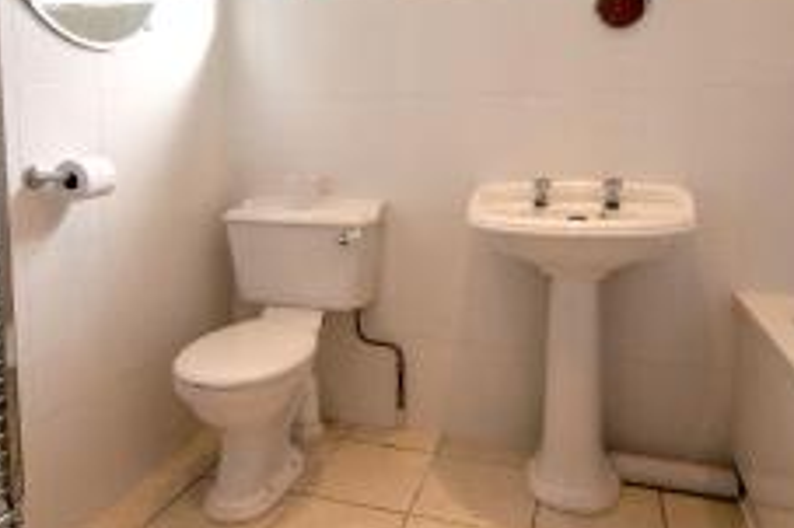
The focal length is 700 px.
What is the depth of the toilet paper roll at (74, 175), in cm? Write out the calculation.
Opposite edges: (21, 177), (117, 177)
Actual size ≈ 21.3 cm
Apparent size = 117 − 21 = 96 px
Depth = focal length × actual size / apparent size = 700 × 21.3 / 96 = 155.3 cm
